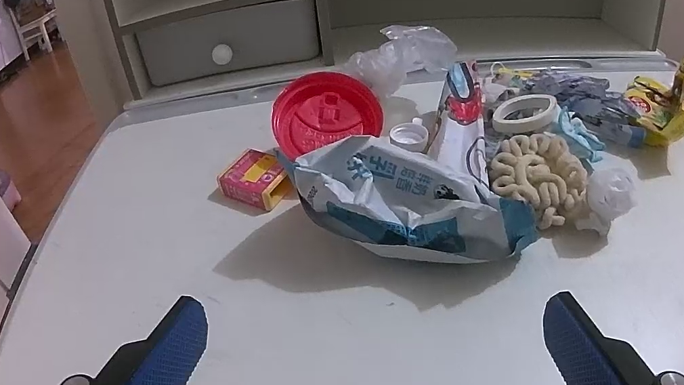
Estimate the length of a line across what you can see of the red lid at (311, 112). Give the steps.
Physical size: about 8.5 cm
Endpoints: (272, 123), (375, 96)
Size in the image = sqrt((375 - 272)^2 + (123 - 96)^2) = 106 px
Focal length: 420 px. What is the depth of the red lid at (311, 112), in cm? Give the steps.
Depth = focal length * physical size / size in the image = 420 * 8.5 / 106 = 33.7 cm
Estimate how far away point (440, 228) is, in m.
0.224
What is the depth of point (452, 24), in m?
0.582
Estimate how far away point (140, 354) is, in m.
0.076
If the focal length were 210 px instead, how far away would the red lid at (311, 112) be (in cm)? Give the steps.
Depth = focal length * physical size / size in the image = 210 * 8.5 / 106 = 16.8 cm
